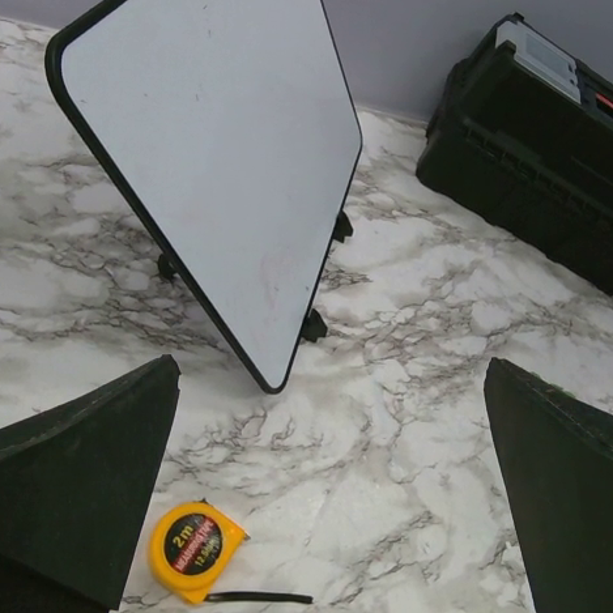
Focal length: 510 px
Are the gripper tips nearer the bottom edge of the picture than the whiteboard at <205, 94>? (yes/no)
Yes.

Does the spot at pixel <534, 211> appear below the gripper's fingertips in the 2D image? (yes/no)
No.

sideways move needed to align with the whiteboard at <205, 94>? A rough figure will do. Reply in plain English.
For the fingers to line up with the whiteboard at <205, 94>, the hand should shift 10 cm left.

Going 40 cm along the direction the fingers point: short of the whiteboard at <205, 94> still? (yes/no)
no

